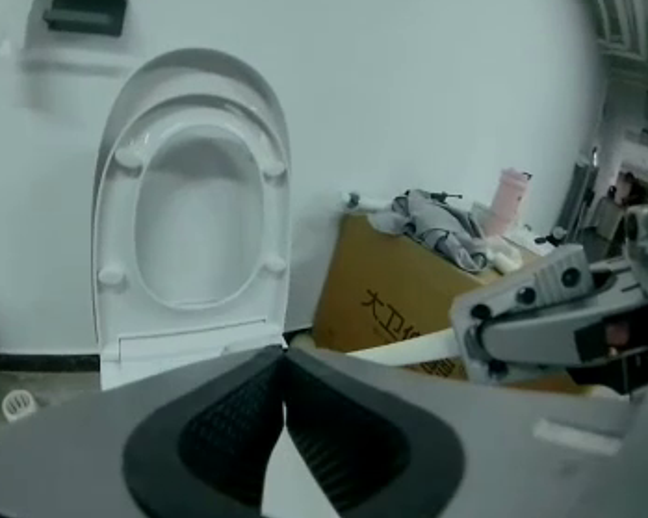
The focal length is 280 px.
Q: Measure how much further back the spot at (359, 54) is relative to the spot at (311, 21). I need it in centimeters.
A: 11.6 centimetres.
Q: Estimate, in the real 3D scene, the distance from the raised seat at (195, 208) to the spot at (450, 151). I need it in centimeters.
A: 105.0 centimetres.
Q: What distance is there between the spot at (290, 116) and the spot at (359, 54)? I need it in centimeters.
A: 29.1 centimetres.
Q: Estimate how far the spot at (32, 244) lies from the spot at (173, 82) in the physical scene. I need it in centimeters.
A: 58.6 centimetres.
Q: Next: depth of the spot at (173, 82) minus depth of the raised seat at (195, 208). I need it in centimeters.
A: -11.4 centimetres.
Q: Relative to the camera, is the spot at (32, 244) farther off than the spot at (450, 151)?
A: No.
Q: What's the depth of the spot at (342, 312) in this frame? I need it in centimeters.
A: 101.4 centimetres.
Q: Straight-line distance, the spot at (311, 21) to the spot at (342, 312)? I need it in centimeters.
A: 92.5 centimetres.
